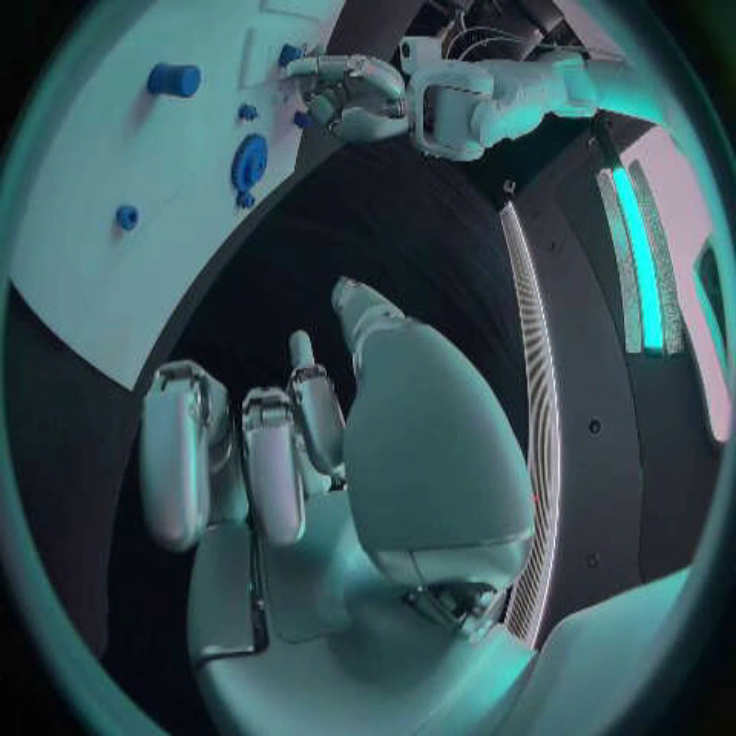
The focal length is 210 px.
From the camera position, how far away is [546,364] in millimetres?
1154

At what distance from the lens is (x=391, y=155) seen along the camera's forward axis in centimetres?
119.8

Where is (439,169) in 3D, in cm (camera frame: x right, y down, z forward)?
(71.9, -149.2, 151.4)

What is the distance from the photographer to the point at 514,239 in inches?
67.78

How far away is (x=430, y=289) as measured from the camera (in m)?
0.99

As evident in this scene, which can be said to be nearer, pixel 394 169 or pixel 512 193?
pixel 394 169

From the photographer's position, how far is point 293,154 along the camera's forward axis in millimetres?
284

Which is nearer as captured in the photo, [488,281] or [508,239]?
[488,281]

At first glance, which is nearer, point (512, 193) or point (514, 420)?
point (514, 420)

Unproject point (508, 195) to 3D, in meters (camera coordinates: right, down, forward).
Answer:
(1.843, -1.752, 1.870)

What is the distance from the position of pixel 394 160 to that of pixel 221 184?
4.945ft

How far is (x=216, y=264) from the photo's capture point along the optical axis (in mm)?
260

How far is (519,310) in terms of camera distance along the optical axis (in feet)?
4.83

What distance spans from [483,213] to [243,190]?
234.5cm

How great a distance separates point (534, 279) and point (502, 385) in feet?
3.38

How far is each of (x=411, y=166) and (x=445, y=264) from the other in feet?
2.56

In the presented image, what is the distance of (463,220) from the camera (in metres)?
1.41
